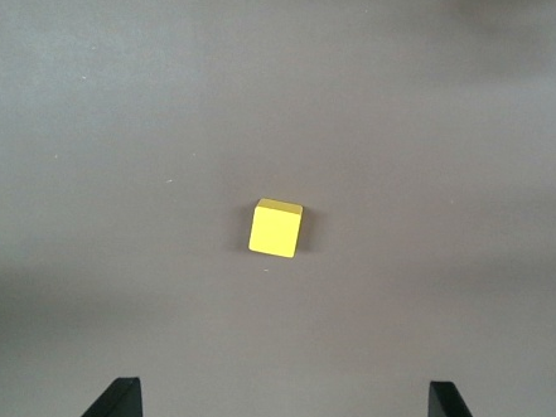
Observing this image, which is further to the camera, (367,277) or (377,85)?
(367,277)

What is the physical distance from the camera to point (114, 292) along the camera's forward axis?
1.996 feet

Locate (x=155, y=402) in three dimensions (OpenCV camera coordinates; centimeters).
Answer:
(-15.6, 25.0, 63.7)

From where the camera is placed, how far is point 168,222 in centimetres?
58.3

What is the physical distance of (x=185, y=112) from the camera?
0.55m

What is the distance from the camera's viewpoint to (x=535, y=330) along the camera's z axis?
569 mm

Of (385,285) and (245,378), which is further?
(245,378)

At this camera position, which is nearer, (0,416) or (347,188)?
(347,188)

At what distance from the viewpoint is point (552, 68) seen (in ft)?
1.66

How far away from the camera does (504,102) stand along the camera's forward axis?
518 mm

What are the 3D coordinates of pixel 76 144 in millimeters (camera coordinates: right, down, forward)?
(-226, -72, 573)

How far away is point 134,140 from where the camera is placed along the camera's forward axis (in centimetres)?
56.6

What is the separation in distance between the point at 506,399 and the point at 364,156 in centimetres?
36.2

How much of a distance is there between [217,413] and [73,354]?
0.642ft

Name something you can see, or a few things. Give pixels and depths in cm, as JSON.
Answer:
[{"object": "block", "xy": [275, 228], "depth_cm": 52.5}]

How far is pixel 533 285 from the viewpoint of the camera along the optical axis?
1.829ft

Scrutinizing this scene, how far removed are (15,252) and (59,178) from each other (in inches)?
4.35

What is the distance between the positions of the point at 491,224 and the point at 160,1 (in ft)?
1.45
